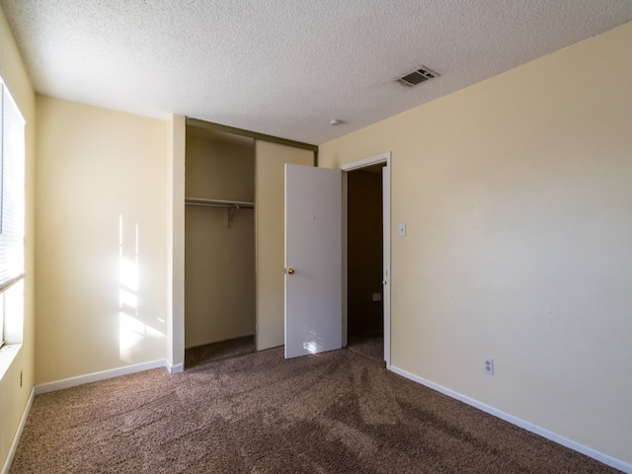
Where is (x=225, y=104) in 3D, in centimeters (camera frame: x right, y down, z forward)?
(-81, -119, 277)

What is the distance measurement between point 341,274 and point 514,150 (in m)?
2.15

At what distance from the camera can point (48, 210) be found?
8.49 feet

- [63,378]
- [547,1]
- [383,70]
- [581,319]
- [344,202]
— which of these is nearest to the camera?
[547,1]

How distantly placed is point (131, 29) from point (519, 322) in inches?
120

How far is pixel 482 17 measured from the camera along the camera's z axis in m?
1.67

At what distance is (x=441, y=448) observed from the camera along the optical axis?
1879mm

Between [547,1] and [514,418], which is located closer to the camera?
[547,1]

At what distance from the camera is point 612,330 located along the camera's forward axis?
1.75m

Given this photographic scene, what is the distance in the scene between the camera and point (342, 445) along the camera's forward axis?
6.24 feet

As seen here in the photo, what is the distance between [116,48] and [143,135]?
1.18 metres

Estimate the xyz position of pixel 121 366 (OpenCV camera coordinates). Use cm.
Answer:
(-182, 122, 290)

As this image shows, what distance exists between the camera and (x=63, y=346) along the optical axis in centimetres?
265

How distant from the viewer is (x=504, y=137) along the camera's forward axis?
2.22 m

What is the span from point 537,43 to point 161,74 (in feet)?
8.26

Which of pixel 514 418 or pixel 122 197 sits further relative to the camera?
pixel 122 197

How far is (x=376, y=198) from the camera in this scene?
4.77 meters

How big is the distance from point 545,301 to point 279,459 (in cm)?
192

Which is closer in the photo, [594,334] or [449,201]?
[594,334]

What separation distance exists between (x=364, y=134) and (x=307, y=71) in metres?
1.29

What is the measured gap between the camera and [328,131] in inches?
137

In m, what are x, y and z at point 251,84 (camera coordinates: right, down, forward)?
(-0.51, -1.19, 2.42)

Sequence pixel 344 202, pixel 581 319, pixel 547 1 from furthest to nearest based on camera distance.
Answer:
pixel 344 202, pixel 581 319, pixel 547 1
